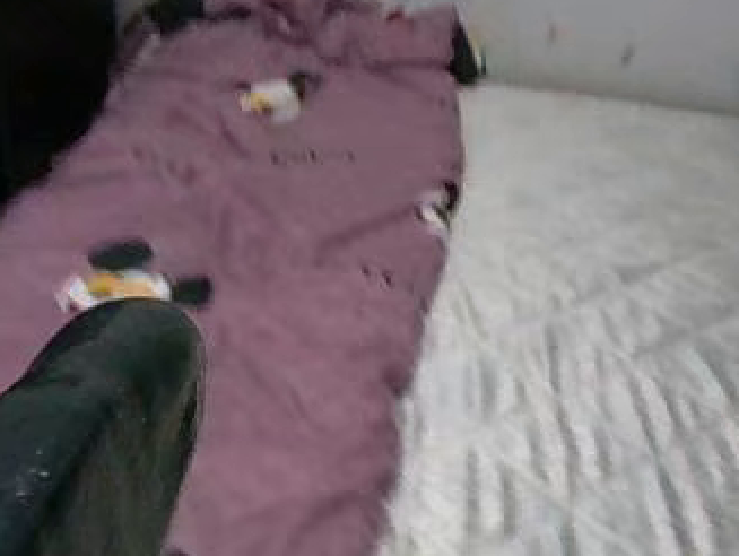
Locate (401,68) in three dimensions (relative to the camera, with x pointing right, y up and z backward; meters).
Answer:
(0.045, 0.288, -1.280)

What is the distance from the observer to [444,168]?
104.8 cm

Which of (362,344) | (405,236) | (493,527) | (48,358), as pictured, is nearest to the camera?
(48,358)

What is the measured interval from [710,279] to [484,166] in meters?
0.323

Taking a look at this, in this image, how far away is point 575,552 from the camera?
1.913ft

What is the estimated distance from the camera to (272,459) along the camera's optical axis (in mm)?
599

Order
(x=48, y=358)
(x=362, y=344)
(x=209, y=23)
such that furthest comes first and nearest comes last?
(x=209, y=23) → (x=362, y=344) → (x=48, y=358)

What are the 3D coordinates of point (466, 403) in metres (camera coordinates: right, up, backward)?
(0.076, -0.098, -0.712)

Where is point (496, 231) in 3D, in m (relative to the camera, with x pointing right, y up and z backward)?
(0.135, 0.049, -0.975)

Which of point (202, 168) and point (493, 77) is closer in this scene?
point (202, 168)

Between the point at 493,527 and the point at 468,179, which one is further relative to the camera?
the point at 468,179

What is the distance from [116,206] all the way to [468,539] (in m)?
0.512

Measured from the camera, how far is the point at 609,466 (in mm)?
659

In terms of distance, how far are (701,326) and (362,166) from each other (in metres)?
0.401

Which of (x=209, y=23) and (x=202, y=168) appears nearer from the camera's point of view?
(x=202, y=168)

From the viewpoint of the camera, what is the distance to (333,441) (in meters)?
0.622

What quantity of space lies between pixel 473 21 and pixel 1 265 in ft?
2.762

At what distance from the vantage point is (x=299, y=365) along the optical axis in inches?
27.30

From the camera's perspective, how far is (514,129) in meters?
1.248

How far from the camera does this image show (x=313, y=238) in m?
0.871

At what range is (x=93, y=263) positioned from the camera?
832 millimetres

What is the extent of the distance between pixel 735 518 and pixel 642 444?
0.089m

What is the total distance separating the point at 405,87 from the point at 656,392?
0.635 metres
